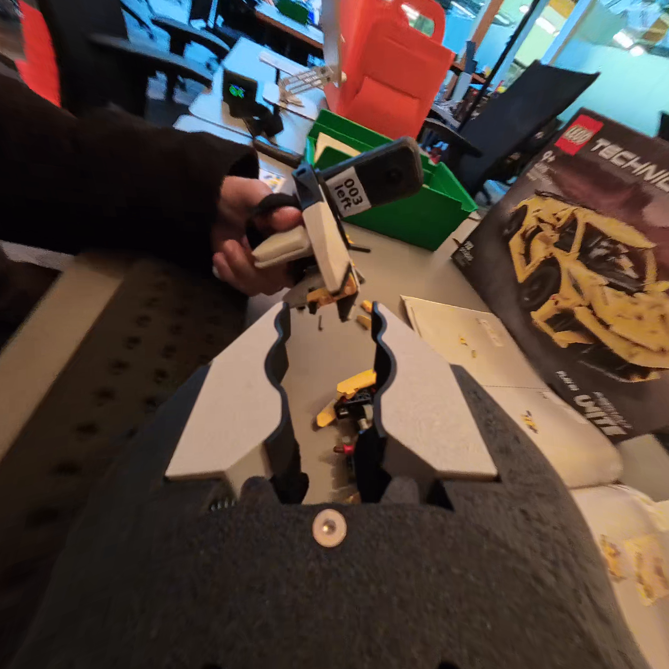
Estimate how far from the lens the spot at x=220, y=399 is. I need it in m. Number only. 0.080
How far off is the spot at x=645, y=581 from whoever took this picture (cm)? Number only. 23.3
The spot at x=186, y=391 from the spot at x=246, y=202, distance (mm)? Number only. 191
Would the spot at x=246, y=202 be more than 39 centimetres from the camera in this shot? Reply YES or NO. NO
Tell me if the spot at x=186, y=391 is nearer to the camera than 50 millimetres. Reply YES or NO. NO
